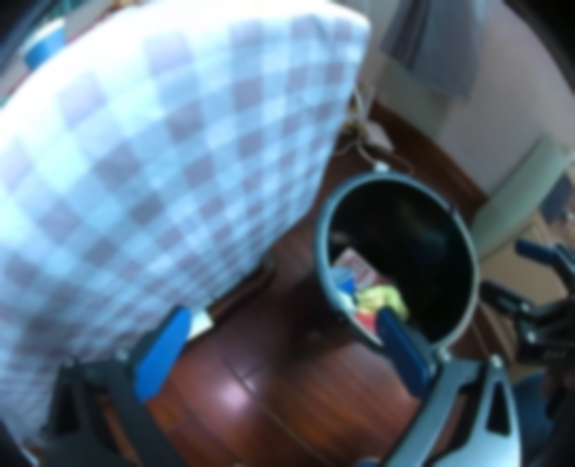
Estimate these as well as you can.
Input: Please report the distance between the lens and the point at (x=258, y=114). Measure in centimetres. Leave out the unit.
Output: 8.7
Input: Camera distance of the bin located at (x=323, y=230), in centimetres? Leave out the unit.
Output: 21.9
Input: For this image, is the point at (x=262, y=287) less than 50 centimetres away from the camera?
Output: Yes.
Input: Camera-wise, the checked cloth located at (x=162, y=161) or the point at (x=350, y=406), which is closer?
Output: checked cloth located at (x=162, y=161)
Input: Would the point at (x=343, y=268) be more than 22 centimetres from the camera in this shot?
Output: Yes.
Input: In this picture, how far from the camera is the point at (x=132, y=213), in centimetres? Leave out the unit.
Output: 7.5
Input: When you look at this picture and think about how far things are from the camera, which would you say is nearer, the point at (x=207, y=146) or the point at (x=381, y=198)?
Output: point at (x=207, y=146)
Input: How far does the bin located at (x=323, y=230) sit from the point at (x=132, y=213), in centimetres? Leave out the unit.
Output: 17.8
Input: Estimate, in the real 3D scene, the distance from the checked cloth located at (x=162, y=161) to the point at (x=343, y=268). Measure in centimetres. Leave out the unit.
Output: 35.9
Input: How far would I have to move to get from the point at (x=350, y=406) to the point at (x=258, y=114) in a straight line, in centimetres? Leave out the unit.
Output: 47.2
